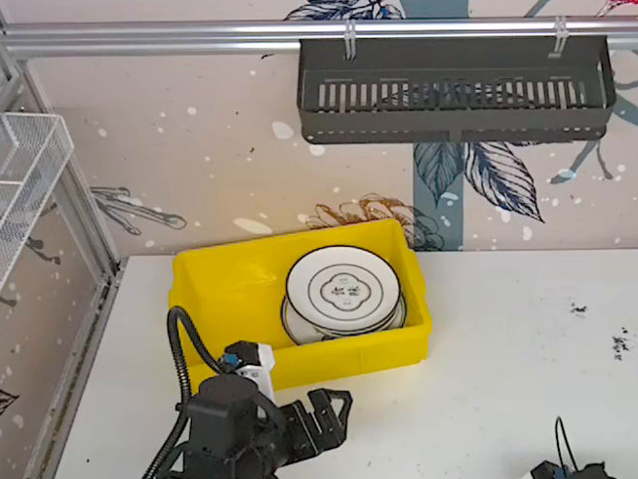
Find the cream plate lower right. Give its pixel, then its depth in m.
(302, 330), 1.107 m
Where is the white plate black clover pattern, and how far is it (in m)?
(338, 287), 1.129 m
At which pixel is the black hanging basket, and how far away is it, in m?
(454, 91), 1.087 m
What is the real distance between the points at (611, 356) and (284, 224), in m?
0.60
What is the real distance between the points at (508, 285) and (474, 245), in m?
0.11
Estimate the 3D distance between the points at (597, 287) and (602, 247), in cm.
11.5
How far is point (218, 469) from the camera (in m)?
0.67
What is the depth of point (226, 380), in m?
0.70
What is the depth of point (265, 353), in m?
0.81
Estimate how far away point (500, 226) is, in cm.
125.7
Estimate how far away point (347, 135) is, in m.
0.94
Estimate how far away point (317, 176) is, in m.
1.17
